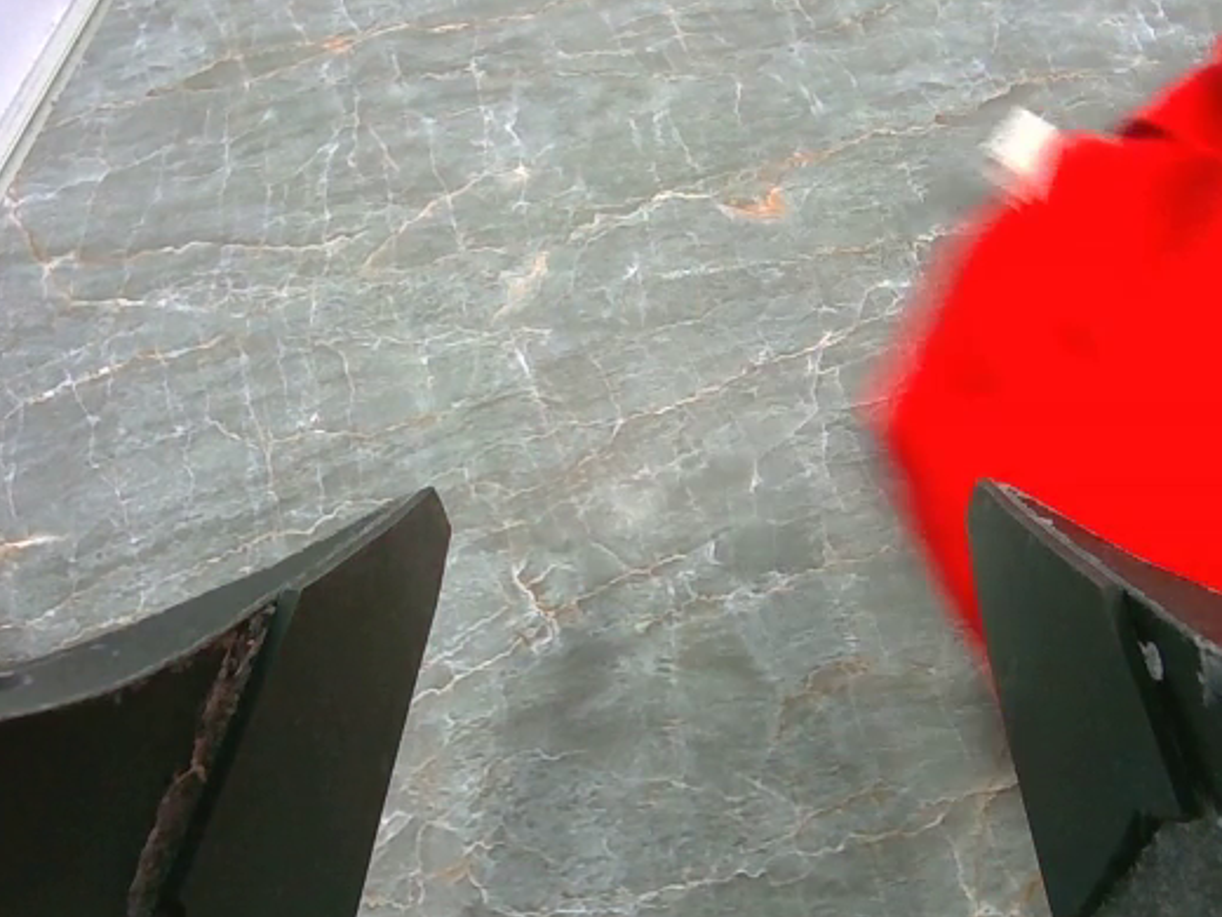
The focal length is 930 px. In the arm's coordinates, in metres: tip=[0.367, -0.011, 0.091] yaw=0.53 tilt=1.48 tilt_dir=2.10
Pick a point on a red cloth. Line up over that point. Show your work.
Red cloth: pixel (1187, 346)
Where the gripper would land: (728, 668)
Error right in the image ≈ 0.127 m
Error up in the image ≈ 0.082 m
Image right, in the arm's axes = (cos(yaw), sin(yaw)) = (cos(0.53), sin(0.53)) = (0.863, 0.506)
Image up, in the arm's axes = (-sin(yaw), cos(yaw)) = (-0.506, 0.863)
Move = error right * image right + error up * image up = 0.127 * (0.863, 0.506) + 0.082 * (-0.506, 0.863) = (0.068, 0.135) m
New position = tip + move = (0.367, -0.011) + (0.068, 0.135) = (0.435, 0.124) m
Distance to move = sqrt(0.068^2 + 0.135^2) = 0.151 m
Lined up before moving (within 0.02 m)? 0.151 >= 0.02, so no
